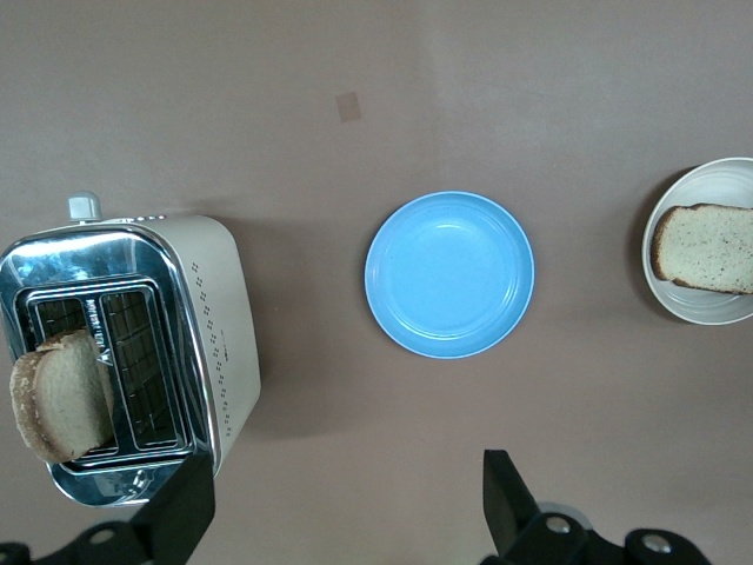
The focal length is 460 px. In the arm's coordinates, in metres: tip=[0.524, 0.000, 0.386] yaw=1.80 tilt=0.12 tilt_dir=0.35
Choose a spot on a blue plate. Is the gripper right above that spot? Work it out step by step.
Blue plate: at (451, 258)
Spot straight below the gripper: (366, 273)
Offset right in the picture ~ 0.101 m
Offset up in the picture ~ 0.013 m
Picture right, in the arm's axes = (cos(yaw), sin(yaw)) = (cos(1.80), sin(1.80)) = (-0.227, 0.974)
Picture up, in the arm's axes = (-sin(yaw), cos(yaw)) = (-0.974, -0.227)
Move = offset right * picture right + offset up * picture up = 0.101 * (-0.227, 0.974) + 0.013 * (-0.974, -0.227) = (-0.036, 0.095) m
Goal = tip + move = (0.524, 0.000) + (-0.036, 0.095) = (0.488, 0.095) m
Distance to move = sqrt((-0.036)**2 + 0.095**2) = 0.102 m
Lined up (within 0.02 m)? 0.102 >= 0.02, so no
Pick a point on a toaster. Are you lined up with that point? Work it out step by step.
Toaster: at (153, 283)
Spot straight below the gripper: (366, 273)
Offset right in the picture ~ -0.169 m
Offset up in the picture ~ 0.025 m, ignoring height (the point only appears below the landing spot because of the viewpoint)
Picture right, in the arm's axes = (cos(yaw), sin(yaw)) = (cos(1.80), sin(1.80)) = (-0.227, 0.974)
Picture up, in the arm's axes = (-sin(yaw), cos(yaw)) = (-0.974, -0.227)
Move = offset right * picture right + offset up * picture up = -0.169 * (-0.227, 0.974) + 0.025 * (-0.974, -0.227) = (0.014, -0.170) m
Goal = tip + move = (0.524, 0.000) + (0.014, -0.170) = (0.538, -0.170) m
Distance to move = sqrt(0.014**2 + (-0.170)**2) = 0.171 m
Lined up (within 0.02 m)? 0.171 >= 0.02, so no
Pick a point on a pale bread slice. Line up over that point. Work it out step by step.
Pale bread slice: at (61, 391)
Spot straight below the gripper: (366, 273)
Offset right in the picture ~ -0.240 m
Offset up in the picture ~ -0.056 m
Picture right, in the arm's axes = (cos(yaw), sin(yaw)) = (cos(1.80), sin(1.80)) = (-0.227, 0.974)
Picture up, in the arm's axes = (-sin(yaw), cos(yaw)) = (-0.974, -0.227)
Move = offset right * picture right + offset up * picture up = -0.240 * (-0.227, 0.974) + (-0.056) * (-0.974, -0.227) = (0.109, -0.221) m
Goal = tip + move = (0.524, 0.000) + (0.109, -0.221) = (0.633, -0.221) m
Distance to move = sqrt(0.109**2 + (-0.221)**2) = 0.246 m
Already lined up (within 0.02 m)? 0.246 >= 0.02, so no
